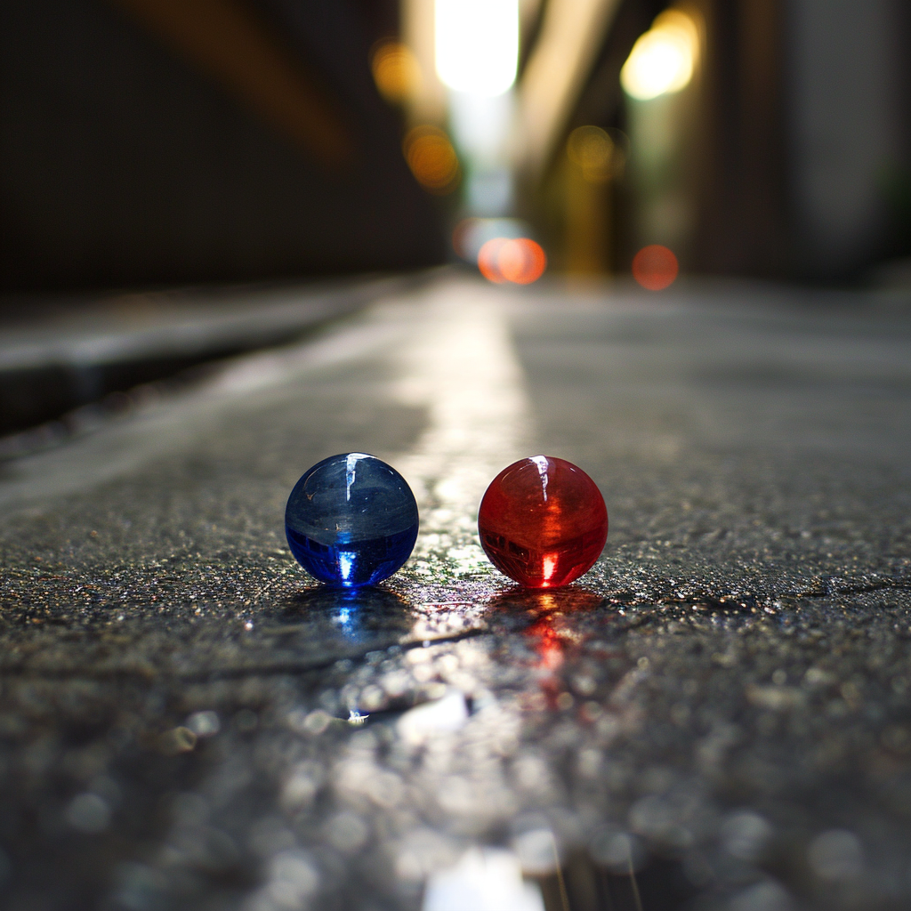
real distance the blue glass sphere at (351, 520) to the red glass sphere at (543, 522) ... 0.9 inches
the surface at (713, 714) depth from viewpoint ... 6.3 inches
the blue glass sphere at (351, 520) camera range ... 6.6 inches
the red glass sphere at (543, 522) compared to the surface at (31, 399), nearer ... the red glass sphere at (543, 522)
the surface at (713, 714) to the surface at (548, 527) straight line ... 1.1 inches
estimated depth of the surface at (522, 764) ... 6.2 inches
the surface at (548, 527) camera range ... 6.6 inches
